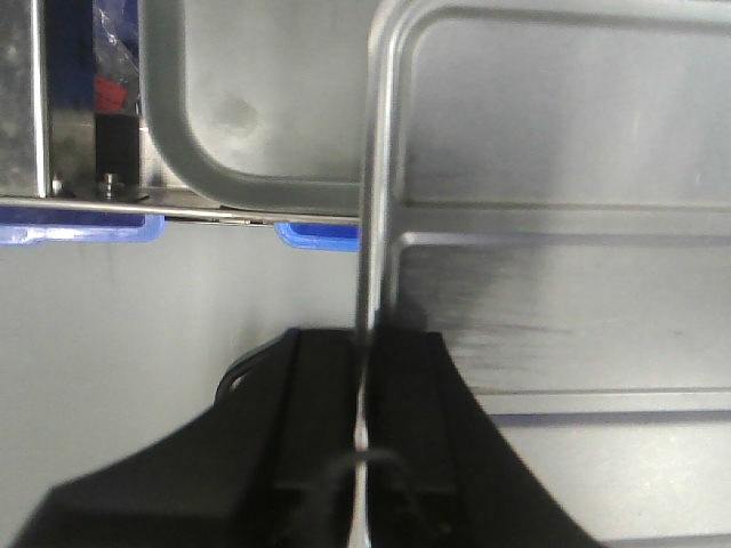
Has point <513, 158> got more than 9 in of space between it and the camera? no
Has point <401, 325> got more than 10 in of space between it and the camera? no
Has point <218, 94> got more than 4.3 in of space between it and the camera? yes
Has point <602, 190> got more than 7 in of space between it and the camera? no
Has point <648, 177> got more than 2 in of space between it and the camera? yes
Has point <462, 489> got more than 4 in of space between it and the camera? no
